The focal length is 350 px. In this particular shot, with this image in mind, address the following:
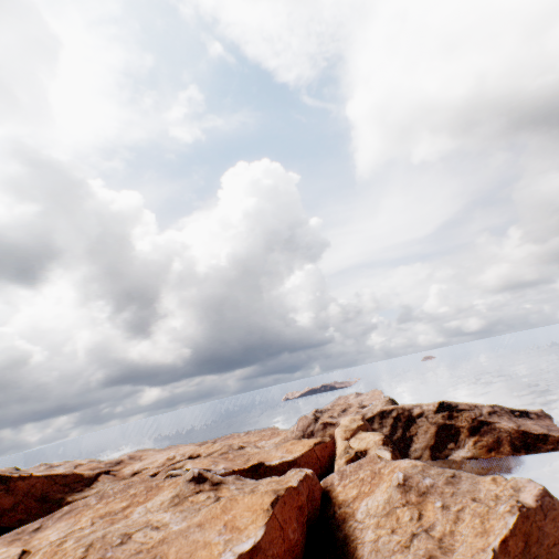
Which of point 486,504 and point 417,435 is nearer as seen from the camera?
point 486,504

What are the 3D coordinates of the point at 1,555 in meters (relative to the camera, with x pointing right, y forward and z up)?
(-27.46, 34.72, -27.66)

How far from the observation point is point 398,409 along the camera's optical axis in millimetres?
70536

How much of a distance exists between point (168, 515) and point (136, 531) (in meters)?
3.87

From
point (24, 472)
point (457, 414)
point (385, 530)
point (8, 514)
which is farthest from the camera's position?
point (24, 472)

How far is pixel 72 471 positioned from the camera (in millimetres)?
61730

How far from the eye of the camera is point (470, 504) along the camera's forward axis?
104 ft

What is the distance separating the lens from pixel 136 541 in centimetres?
3057

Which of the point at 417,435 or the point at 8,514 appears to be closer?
the point at 8,514

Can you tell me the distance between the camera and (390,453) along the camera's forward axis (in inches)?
2172

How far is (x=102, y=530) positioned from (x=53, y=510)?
3068 centimetres

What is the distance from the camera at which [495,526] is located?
27.3 m

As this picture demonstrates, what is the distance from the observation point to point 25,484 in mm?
54879

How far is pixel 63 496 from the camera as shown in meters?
57.6

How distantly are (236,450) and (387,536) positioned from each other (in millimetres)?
39866

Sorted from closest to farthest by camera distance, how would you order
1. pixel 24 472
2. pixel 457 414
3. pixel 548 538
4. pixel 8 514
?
pixel 548 538 → pixel 8 514 → pixel 457 414 → pixel 24 472

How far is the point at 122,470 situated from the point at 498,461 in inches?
2734

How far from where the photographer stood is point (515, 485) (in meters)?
30.9

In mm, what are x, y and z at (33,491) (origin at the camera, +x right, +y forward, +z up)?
(-38266, 55205, -33591)

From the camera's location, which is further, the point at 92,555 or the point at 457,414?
the point at 457,414

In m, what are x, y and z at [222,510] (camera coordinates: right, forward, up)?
(-5.24, 32.08, -22.02)

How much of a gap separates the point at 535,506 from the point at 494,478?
20.8 ft

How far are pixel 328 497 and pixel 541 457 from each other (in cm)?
3629
